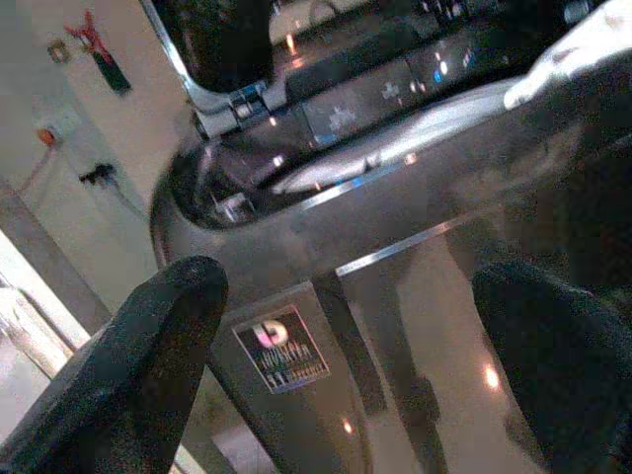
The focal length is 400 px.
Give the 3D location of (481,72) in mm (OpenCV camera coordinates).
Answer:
(245, -252, 596)

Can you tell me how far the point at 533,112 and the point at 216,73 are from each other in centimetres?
42.8

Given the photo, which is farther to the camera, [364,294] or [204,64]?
[204,64]

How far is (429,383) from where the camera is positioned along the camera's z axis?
0.306 m

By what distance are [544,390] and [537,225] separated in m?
0.225

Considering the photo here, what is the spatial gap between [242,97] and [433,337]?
43.4 centimetres

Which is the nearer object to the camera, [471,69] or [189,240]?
[189,240]

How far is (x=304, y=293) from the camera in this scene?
0.875ft

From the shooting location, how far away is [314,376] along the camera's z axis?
29.2 cm

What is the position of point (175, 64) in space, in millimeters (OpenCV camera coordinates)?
(-193, -235, 533)

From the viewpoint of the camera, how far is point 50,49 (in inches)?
47.72

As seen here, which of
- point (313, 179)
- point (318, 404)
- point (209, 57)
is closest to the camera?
point (318, 404)

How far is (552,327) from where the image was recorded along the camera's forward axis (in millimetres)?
72

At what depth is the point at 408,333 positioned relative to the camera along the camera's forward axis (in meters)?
0.286

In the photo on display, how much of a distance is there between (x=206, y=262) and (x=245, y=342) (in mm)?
198

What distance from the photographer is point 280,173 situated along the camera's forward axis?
0.623 metres

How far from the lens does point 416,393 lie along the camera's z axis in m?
0.309

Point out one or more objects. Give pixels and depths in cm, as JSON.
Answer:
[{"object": "small label", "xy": [280, 351], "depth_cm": 28.2}]
